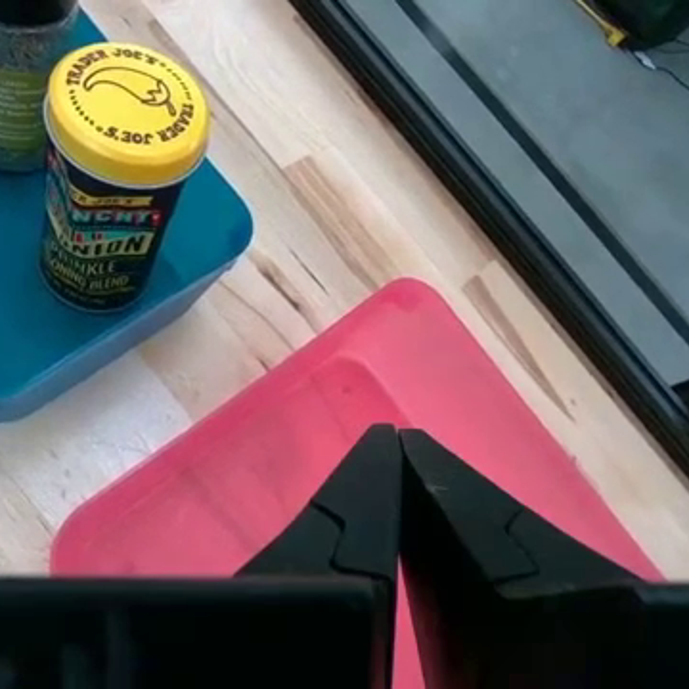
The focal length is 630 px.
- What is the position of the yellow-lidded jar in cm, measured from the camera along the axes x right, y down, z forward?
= [-6.6, -7.2, 18.8]
